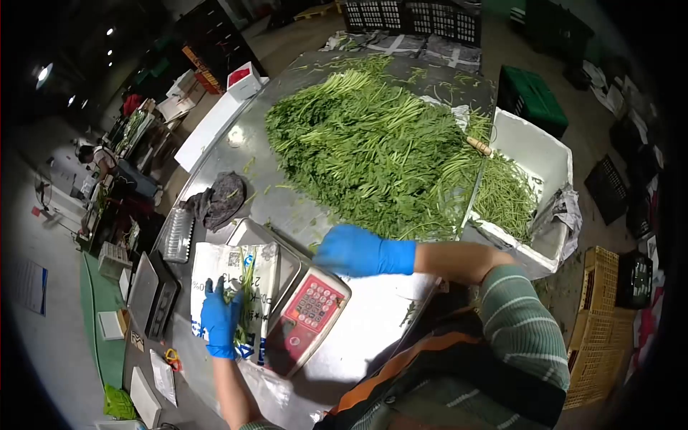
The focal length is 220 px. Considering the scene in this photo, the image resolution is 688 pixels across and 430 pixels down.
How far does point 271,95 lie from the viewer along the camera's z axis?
3.108 feet

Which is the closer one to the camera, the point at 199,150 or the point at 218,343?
the point at 218,343

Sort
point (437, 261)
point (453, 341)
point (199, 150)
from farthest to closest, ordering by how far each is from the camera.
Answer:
point (199, 150) > point (437, 261) > point (453, 341)

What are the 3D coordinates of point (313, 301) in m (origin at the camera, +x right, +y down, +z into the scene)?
(-0.056, 0.192, 0.486)

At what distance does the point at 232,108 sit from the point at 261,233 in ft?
5.735

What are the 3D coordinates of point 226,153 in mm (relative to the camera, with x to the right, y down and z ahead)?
(-506, -296, 880)

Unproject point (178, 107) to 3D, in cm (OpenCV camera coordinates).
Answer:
(-322.0, -226.9, 316.2)

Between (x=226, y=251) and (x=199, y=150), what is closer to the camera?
(x=226, y=251)

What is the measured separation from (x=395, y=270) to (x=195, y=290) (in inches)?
21.37

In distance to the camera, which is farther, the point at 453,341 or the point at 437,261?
the point at 437,261

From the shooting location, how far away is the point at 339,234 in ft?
1.103

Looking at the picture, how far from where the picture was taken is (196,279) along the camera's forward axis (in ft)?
1.684

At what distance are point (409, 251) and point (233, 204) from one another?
62.8 cm

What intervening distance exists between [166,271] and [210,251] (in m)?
0.414

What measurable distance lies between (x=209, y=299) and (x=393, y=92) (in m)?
0.685

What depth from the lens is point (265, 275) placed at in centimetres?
47.6

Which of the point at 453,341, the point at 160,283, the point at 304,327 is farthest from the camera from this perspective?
the point at 160,283

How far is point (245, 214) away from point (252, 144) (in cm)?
33.4

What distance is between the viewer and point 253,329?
0.430 m

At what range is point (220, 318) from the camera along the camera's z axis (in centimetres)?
32.8

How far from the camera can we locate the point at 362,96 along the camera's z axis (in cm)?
55.2

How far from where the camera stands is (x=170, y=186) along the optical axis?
2.258 m

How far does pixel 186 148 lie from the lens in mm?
1836
